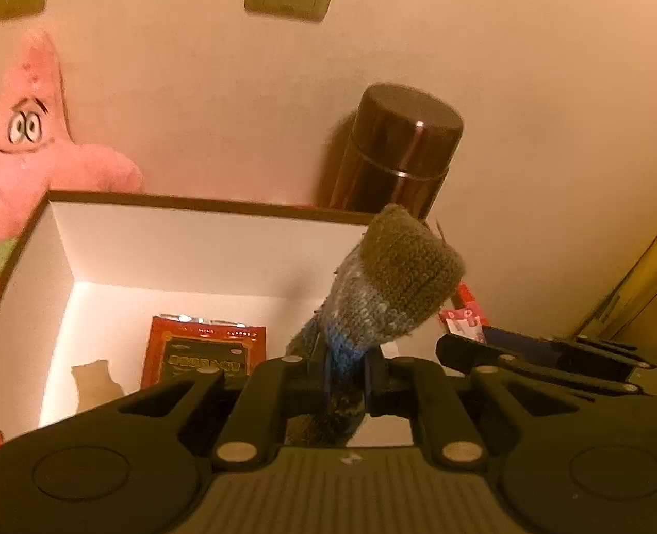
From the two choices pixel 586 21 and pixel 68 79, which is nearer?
pixel 68 79

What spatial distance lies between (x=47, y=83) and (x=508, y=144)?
2.035ft

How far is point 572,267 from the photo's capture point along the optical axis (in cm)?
93.6

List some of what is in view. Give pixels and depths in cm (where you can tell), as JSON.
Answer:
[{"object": "open brown box", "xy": [180, 203], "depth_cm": 29.4}, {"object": "red packet", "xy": [203, 358], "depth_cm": 32.4}, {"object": "pink star plush", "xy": [20, 149]}]

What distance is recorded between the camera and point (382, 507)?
1.84 inches

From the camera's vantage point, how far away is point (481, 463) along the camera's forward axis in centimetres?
5.5

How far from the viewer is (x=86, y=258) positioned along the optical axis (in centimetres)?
31.3

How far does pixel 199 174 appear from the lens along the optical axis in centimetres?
44.1

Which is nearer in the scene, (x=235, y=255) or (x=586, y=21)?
(x=235, y=255)

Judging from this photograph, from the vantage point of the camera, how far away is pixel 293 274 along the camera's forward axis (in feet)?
1.206

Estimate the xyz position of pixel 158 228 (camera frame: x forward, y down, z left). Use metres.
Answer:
(0.303, -0.031, 0.144)

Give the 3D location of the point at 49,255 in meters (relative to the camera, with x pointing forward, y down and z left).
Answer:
(0.270, -0.007, 0.243)

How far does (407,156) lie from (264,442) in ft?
1.098

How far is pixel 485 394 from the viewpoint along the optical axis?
0.256 ft

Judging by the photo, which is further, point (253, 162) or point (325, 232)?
point (253, 162)

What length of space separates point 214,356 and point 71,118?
300 millimetres

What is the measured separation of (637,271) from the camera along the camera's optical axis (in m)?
1.127

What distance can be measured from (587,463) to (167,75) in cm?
42.9
